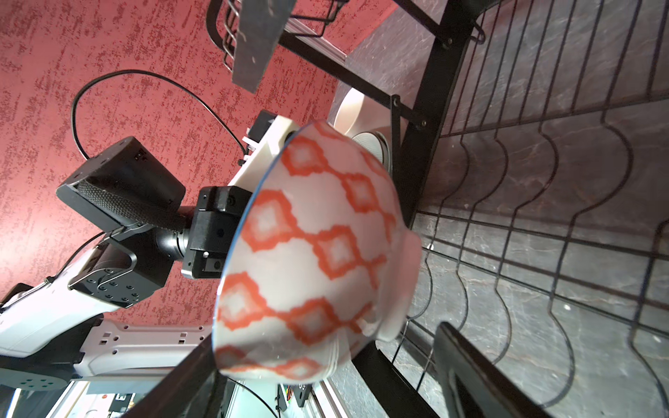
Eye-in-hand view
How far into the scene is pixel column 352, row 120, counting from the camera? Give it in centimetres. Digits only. 39.2
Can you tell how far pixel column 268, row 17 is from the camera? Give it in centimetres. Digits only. 9.3
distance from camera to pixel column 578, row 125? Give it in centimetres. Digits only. 18.9
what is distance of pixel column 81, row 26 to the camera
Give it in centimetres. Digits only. 55.1
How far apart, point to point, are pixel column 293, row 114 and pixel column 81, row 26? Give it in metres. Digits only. 0.526
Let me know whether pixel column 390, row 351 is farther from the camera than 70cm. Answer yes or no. No.
